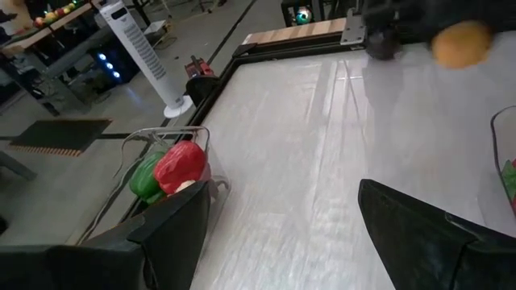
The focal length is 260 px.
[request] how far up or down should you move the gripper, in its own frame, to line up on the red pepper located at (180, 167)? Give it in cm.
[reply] Shift 9.7 cm down.
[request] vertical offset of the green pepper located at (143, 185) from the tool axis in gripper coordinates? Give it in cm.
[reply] It's 13.6 cm down.
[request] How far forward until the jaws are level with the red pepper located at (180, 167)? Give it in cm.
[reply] Approx. 23.7 cm.
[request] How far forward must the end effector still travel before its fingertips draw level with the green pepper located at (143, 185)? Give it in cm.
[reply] 25.7 cm along the approach axis.
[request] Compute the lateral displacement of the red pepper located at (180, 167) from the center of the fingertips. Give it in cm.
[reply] Roughly 12.4 cm to the left.
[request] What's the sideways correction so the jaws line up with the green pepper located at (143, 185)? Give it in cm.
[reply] 18.9 cm to the left or so.
